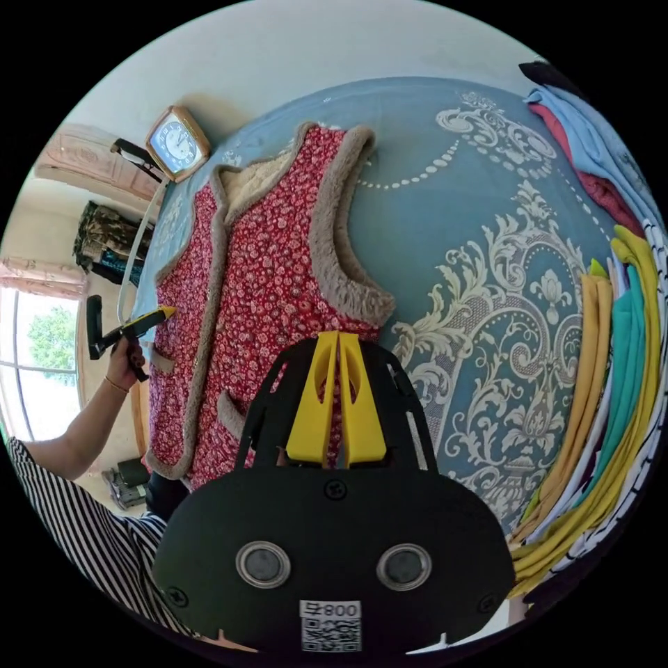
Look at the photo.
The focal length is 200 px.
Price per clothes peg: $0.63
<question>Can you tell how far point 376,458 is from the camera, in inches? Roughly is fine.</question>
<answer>2</answer>
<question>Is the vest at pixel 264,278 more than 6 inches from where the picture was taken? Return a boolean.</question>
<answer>true</answer>
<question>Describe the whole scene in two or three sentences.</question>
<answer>A fisheye view shows a room with a bed covered in blue fabric with a pale ornate pattern, and a red floral vest is spread out on it. Colorful folded clothes are stacked along the right side, and a clock with a light face sits near the upper left. A person in black and white stripes holds a black and yellow tool on the left, near a bright window.</answer>
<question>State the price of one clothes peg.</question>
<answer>One clothes peg costs $0.63.</answer>
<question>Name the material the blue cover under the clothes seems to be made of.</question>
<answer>Woven fabric</answer>
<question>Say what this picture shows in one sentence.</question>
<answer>A red floral vest with fuzzy trim lies on a blue patterned bed cover, seen from behind a black gripper with yellow fingertips, while a person in striped clothing holds another gripper on the left.</answer>
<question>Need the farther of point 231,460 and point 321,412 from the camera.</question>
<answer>point 231,460</answer>
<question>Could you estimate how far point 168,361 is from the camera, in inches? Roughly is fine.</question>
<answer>11</answer>
